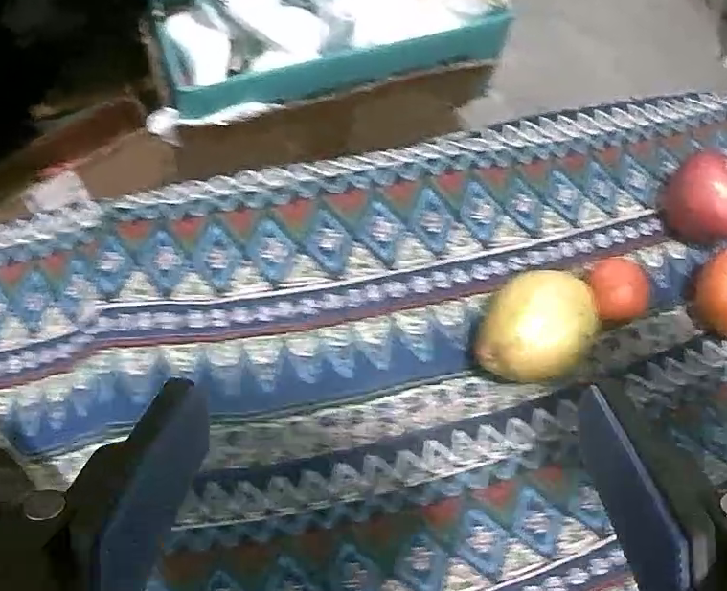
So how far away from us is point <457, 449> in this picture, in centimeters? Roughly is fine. 33 centimeters
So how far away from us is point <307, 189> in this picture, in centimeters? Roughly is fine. 39 centimeters
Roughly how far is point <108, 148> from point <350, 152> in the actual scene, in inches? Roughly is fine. 13 inches
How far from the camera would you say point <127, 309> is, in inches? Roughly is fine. 13 inches
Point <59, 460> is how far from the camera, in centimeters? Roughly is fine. 30 centimeters
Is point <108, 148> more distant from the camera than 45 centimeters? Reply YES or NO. YES
